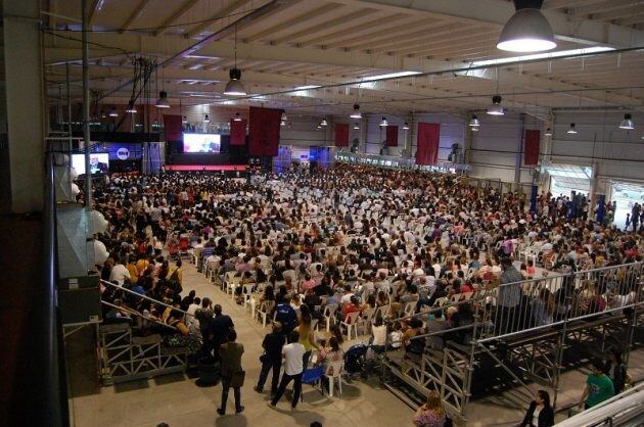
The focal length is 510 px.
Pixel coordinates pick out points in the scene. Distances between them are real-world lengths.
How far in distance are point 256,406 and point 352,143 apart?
1621 inches

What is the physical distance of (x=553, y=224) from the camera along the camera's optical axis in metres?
19.4

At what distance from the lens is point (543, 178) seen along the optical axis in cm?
2747

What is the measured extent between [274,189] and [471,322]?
74.2 ft

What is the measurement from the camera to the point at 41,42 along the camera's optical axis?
5.81 m

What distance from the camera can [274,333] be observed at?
23.3 ft

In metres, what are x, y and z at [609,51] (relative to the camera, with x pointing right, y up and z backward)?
(4.95, 2.79, -8.86)

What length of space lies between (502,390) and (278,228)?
1066 centimetres

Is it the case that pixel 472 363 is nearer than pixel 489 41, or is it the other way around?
pixel 472 363

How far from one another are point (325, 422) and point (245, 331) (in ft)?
11.1

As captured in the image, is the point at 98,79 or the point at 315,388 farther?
the point at 98,79

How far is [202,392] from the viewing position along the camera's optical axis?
746 cm

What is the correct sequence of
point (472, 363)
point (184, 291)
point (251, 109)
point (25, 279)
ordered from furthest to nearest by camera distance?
point (251, 109) → point (184, 291) → point (472, 363) → point (25, 279)

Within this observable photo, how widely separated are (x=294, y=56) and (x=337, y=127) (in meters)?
23.3

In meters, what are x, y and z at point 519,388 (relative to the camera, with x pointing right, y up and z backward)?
(3.10, -2.75, -8.08)

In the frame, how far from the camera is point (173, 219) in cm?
1831

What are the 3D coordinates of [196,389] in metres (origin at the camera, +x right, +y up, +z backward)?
(-1.83, -2.58, -7.54)

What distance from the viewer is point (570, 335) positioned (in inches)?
369

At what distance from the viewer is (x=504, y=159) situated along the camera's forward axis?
3073 cm

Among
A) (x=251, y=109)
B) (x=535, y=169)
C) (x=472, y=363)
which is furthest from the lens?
(x=535, y=169)

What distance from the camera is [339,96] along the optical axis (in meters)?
25.3

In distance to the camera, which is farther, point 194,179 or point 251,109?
point 194,179

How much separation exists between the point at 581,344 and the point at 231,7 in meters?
8.39
